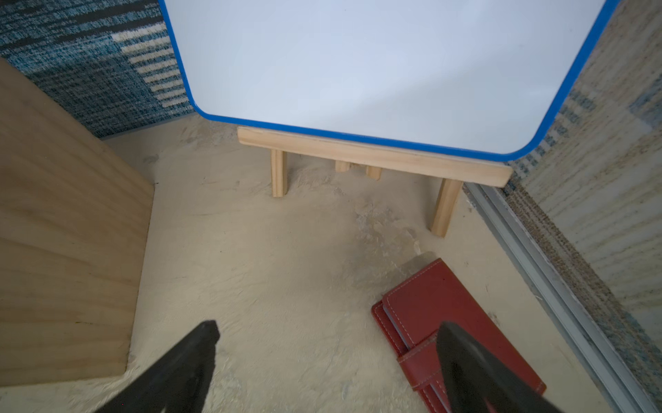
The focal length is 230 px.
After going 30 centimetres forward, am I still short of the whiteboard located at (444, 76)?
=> No
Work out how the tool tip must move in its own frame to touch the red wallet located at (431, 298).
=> 8.6 centimetres right, then 6.5 centimetres down, then 7.9 centimetres forward
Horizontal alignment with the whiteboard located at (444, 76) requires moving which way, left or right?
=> right
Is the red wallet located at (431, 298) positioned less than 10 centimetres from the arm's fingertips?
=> No
